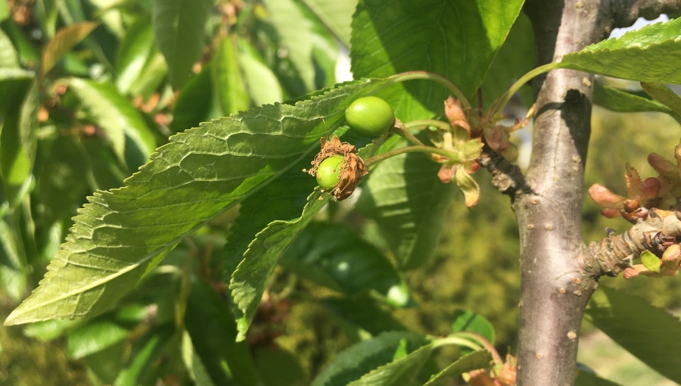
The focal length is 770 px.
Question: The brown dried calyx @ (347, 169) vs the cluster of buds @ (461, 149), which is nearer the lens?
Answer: That would be the brown dried calyx.

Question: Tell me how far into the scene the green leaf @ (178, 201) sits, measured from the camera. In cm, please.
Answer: Estimated at 16.3 centimeters.

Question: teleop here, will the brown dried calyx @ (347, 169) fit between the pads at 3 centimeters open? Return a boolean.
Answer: true

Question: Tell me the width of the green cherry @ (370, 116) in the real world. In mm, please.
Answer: Somewhere near 9 millimeters.

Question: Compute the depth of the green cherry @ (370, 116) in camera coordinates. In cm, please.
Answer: Roughly 16.7 centimeters.

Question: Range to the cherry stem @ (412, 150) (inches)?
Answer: It's 7.2 inches away.

